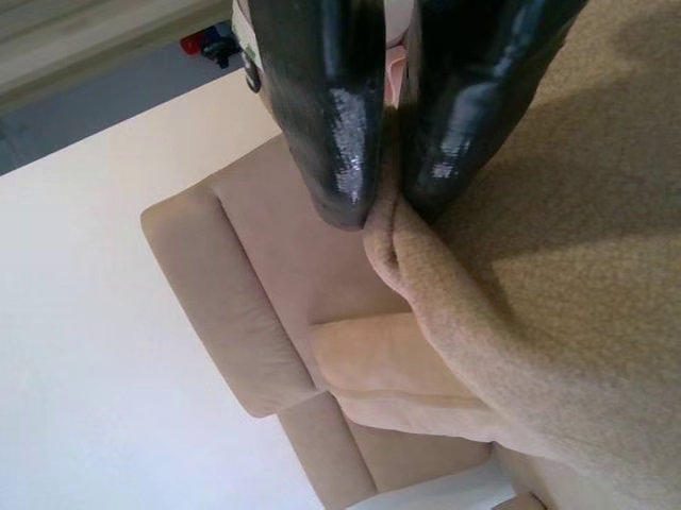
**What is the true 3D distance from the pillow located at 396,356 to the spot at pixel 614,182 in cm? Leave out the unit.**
78.1

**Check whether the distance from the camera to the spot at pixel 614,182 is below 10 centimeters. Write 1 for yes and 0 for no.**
1

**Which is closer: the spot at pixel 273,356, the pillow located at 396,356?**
pillow located at 396,356

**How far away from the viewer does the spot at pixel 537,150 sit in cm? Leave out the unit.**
9.2

